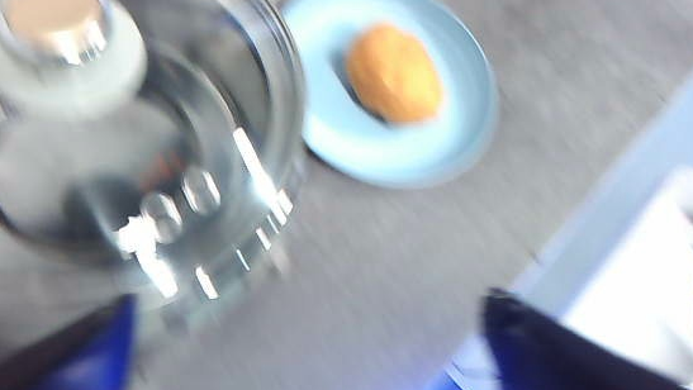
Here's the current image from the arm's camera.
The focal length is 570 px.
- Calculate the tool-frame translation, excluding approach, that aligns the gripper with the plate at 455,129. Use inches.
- right: 4.9 inches / down: 2.0 inches
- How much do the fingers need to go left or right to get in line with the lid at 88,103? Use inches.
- left: 4.0 inches
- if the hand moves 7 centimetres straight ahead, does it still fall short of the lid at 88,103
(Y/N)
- Y
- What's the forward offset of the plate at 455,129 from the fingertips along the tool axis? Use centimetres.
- 37.3 centimetres
